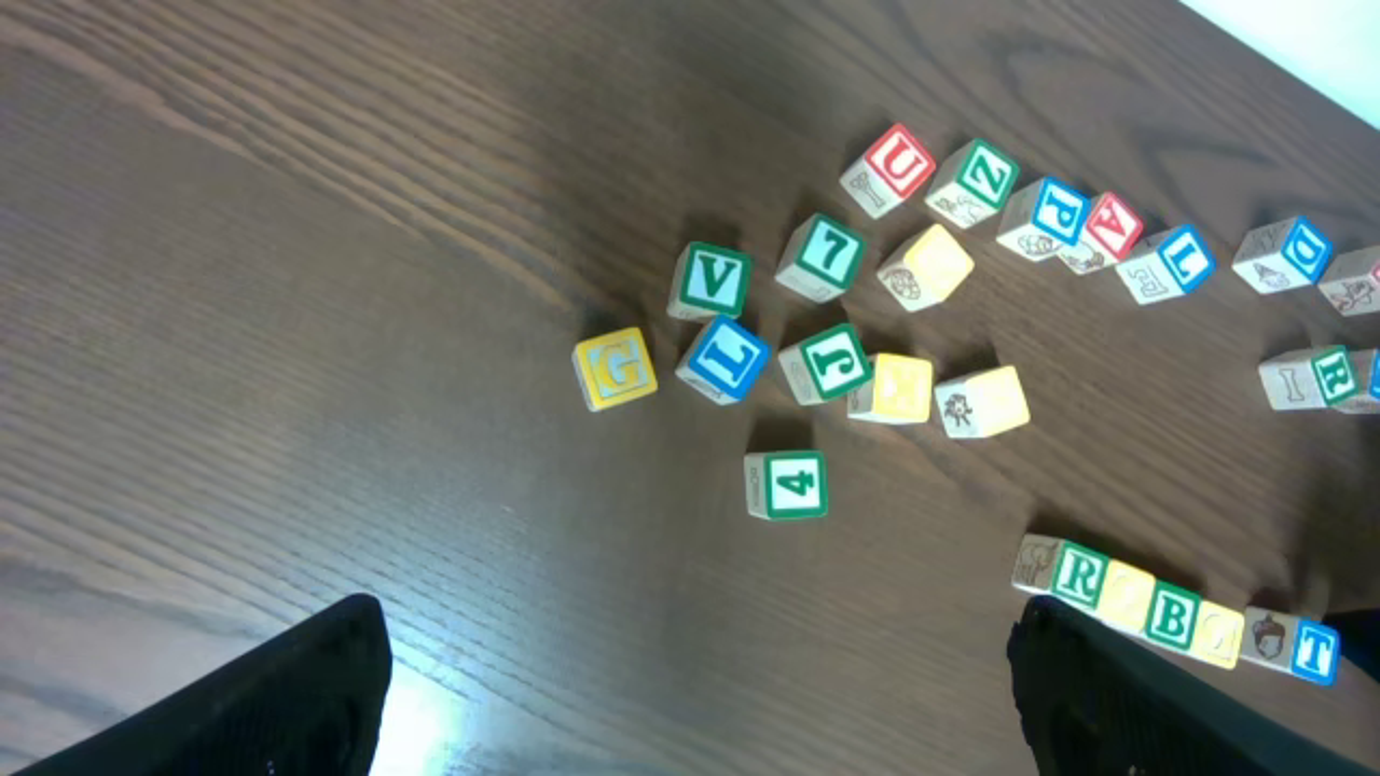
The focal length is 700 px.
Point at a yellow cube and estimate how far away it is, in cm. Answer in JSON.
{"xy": [615, 376], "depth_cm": 30.9}
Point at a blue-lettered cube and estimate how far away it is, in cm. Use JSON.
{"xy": [721, 367], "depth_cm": 32.0}
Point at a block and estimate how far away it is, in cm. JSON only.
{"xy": [928, 268], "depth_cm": 34.9}
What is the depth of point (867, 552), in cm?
36.2
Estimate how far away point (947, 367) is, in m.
0.381
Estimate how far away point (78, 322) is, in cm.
29.2
